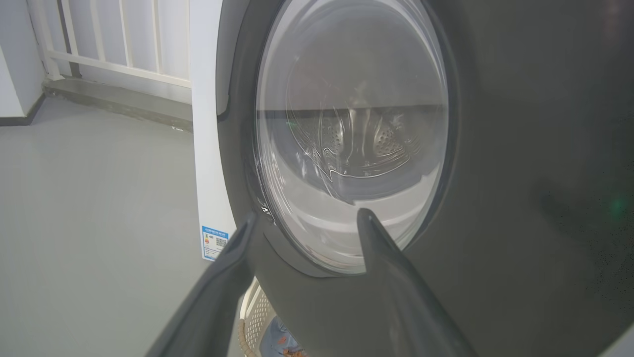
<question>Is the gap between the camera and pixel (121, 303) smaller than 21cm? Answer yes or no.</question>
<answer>No</answer>
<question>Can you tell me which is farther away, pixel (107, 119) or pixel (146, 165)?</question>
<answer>pixel (107, 119)</answer>
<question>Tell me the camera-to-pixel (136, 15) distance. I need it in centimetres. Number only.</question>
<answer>122.1</answer>
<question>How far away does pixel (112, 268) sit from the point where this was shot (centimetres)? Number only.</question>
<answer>59.8</answer>
